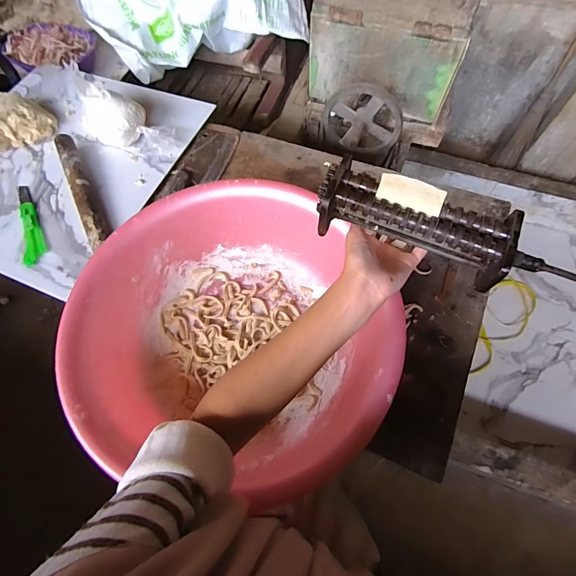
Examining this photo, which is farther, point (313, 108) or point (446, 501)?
point (446, 501)

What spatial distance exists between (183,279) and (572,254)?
162.6 cm

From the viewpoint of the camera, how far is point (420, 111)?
92.8 centimetres

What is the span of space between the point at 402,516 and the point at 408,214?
1254mm

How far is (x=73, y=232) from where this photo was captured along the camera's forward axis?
0.63 metres

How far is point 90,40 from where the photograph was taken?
3.817 feet

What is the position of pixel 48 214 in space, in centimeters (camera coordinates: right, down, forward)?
(-43.9, -13.5, 65.2)

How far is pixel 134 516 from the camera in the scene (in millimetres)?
237

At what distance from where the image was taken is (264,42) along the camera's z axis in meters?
1.04

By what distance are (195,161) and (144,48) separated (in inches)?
26.58

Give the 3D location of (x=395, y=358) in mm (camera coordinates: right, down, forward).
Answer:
(122, 80, 406)

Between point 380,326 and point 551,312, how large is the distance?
129.6cm

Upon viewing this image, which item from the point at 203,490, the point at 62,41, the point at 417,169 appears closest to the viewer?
the point at 203,490

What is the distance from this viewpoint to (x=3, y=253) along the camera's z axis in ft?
2.04

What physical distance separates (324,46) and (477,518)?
147.3cm

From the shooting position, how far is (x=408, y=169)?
1.50m

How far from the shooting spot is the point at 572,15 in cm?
123.6

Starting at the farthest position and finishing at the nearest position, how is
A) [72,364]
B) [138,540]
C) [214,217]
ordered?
[214,217] → [72,364] → [138,540]

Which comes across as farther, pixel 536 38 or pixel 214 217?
pixel 536 38

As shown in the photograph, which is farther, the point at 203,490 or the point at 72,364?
the point at 72,364

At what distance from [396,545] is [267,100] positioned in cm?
156.9

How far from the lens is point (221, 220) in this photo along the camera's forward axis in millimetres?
549

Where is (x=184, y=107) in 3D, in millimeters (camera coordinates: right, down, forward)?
(-225, -391, 770)
